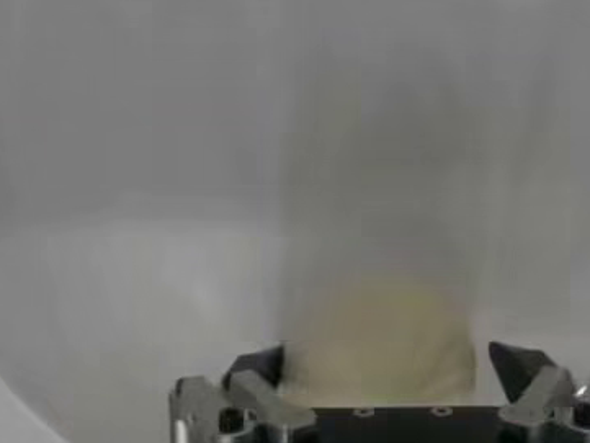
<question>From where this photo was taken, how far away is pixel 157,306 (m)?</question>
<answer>0.227 m</answer>
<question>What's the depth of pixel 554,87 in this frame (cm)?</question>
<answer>22.0 cm</answer>
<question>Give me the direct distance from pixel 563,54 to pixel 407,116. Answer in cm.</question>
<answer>7.3 cm</answer>
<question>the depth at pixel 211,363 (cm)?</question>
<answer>23.1 cm</answer>
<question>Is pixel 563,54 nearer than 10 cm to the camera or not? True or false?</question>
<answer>False</answer>
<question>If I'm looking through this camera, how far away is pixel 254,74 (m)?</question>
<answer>0.217 m</answer>
